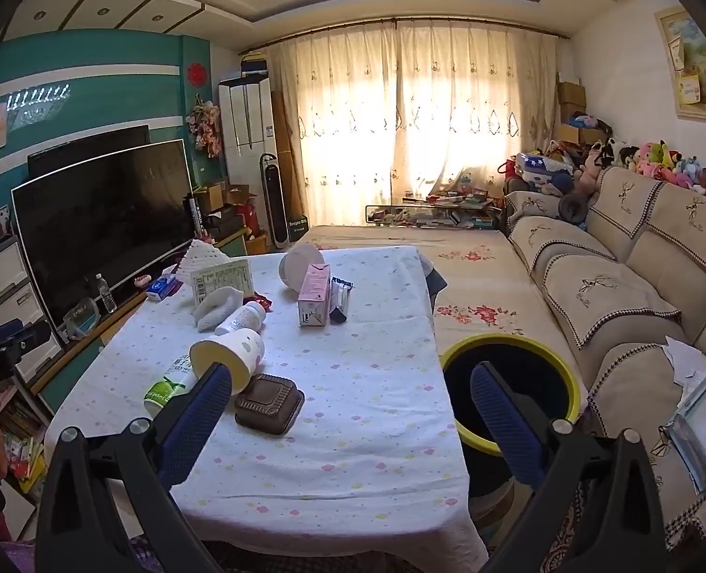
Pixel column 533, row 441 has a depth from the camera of 0.2 ft.
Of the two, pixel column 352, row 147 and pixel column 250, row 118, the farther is pixel column 352, row 147.
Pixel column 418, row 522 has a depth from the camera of 0.6 ft.
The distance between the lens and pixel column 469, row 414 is 1.6 ft.
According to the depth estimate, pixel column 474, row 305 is 4.4 ft from the camera.
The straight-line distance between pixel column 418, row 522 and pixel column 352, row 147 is 9.8 ft.
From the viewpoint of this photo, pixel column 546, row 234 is 4.6 ft away.
